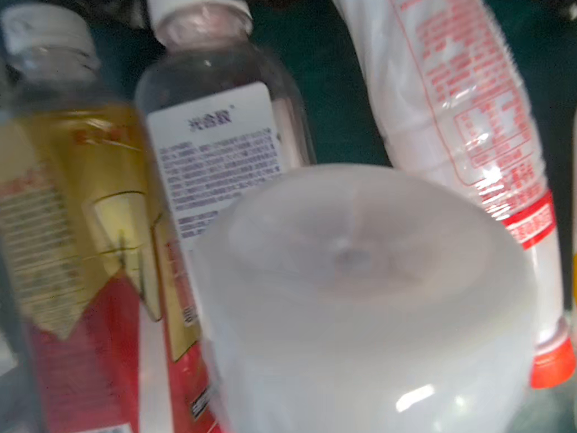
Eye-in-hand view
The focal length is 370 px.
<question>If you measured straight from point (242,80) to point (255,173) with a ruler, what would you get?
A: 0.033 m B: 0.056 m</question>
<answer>A</answer>
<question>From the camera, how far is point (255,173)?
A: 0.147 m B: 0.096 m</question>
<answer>A</answer>
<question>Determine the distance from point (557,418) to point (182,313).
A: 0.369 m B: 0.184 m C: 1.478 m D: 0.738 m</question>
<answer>B</answer>
